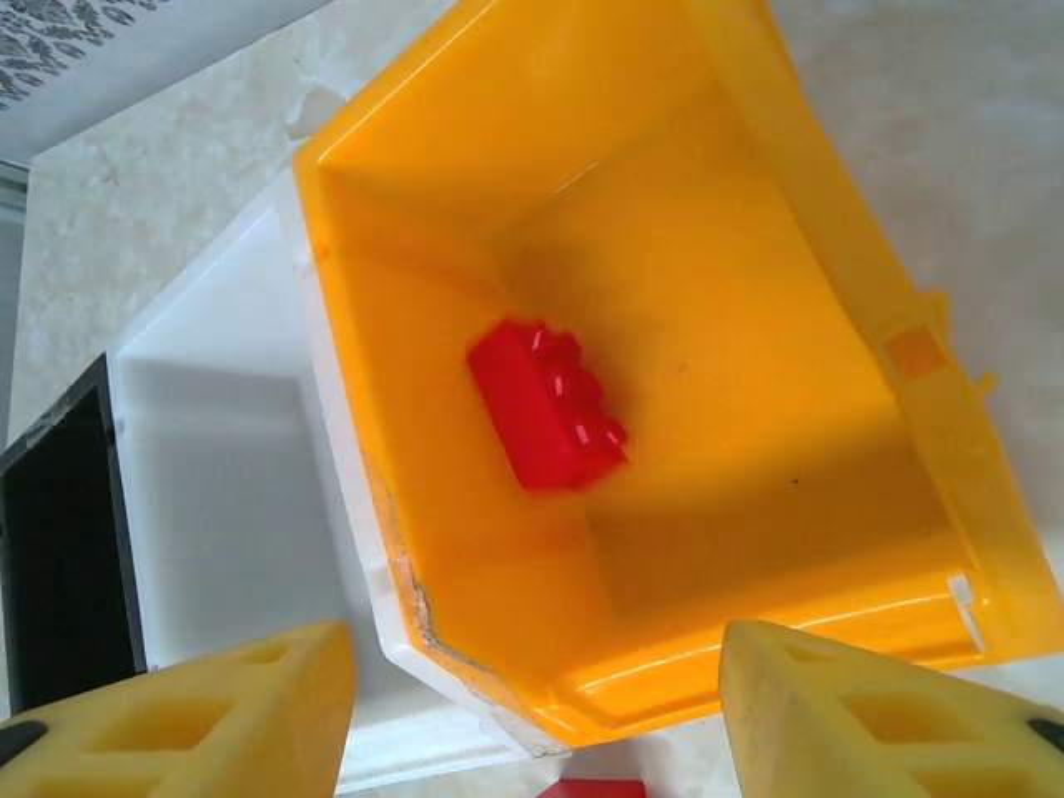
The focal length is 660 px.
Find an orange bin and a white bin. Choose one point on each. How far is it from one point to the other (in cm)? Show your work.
Orange bin: pixel (730, 334), depth ≈ 19.1 cm
White bin: pixel (215, 481), depth ≈ 24.9 cm
Offset in the image plane ≈ 18.6 cm
Depth offset = 24.9 - 19.1 = 5.8 cm
Straight-line distance = √(offset in the image plane² + depth offset²) = √(18.6² + 5.8²) = 19.5 cm
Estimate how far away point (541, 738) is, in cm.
17.7
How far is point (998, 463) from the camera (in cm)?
10.4
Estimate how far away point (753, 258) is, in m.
0.189
